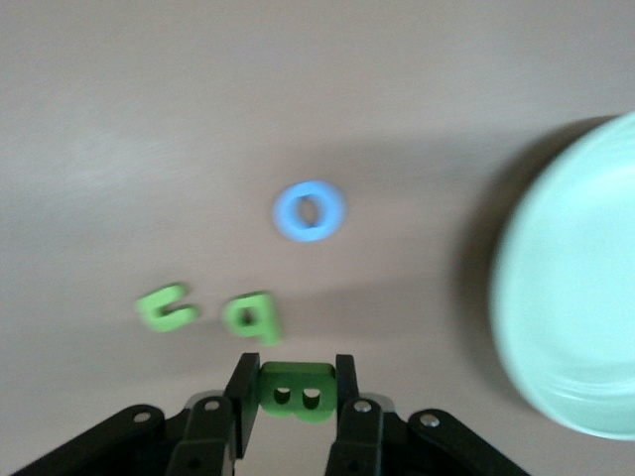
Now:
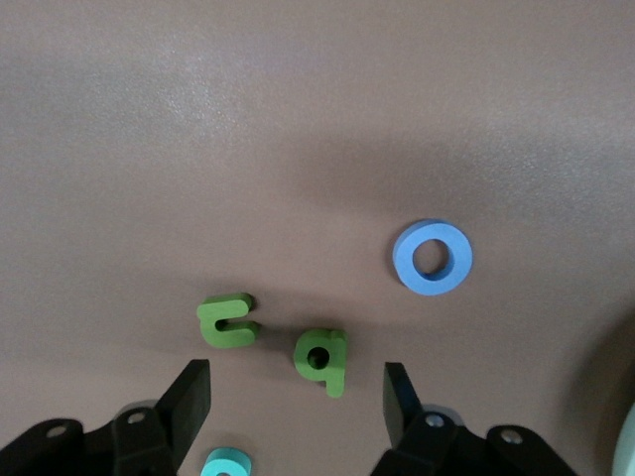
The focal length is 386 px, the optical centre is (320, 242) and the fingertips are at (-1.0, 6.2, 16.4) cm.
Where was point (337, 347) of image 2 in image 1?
[260, 303]
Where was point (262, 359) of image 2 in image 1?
[202, 330]
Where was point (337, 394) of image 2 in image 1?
[272, 342]
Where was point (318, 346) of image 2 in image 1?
[245, 307]
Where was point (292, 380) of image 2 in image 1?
[234, 343]
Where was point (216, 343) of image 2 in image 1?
[160, 327]
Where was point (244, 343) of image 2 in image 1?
[184, 321]
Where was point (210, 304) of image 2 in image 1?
[146, 298]
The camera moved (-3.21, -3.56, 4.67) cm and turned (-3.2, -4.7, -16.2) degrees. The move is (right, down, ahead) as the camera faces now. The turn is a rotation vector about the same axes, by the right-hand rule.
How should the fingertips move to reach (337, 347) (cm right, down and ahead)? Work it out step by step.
Match in image 1: (260, 303)
Lens distortion: small
With the camera's turn undone = (260, 303) rotated by (3.2, 4.7, 16.2) degrees = (281, 266)
Shift in y = 266 - 347 = -81 px
Pixels from centre = 266 - 242 = 24 px
Depth = (focal length * move down - pixels from centre * move ahead) / shift = (386 * (-3.56) - 24 * 4.67) / (-81) = (-1374.16 - 112.08) / (-81) = -1486.24 / (-81) = 18.3 cm
Right of the camera = (x - centre x) * depth / focal length = (337 - 320) * 18.3 / 386 = 0.8 cm
Down from the camera = (y - centre y) * depth / focal length = (347 - 242) * 18.3 / 386 = 5.0 cm
From the fingertips = (right, down, depth) - fingertips = (0.8, 5.0, 18.3) - (-1.0, 6.2, 16.4) = (1.8, -1.2, 1.9) cm
Between the fingers? no
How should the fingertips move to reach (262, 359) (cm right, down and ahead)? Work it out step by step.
Match in image 1: (202, 330)
Lens distortion: small
With the camera's turn undone = (202, 330) rotated by (3.2, 4.7, 16.2) degrees = (220, 275)
Shift in y = 275 - 359 = -84 px
Pixels from centre = 275 - 242 = 33 px
Depth = (focal length * move down - pixels from centre * move ahead) / shift = (386 * (-3.56) - 33 * 4.67) / (-84) = (-1374.16 - 154.11) / (-84) = -1528.27 / (-84) = 18.2 cm
Right of the camera = (x - centre x) * depth / focal length = (262 - 320) * 18.2 / 386 = -2.7 cm
Down from the camera = (y - centre y) * depth / focal length = (359 - 242) * 18.2 / 386 = 5.5 cm
From the fingertips = (right, down, depth) - fingertips = (-2.7, 5.5, 18.2) - (-1.0, 6.2, 16.4) = (-1.7, -0.7, 1.8) cm
Between the fingers? no
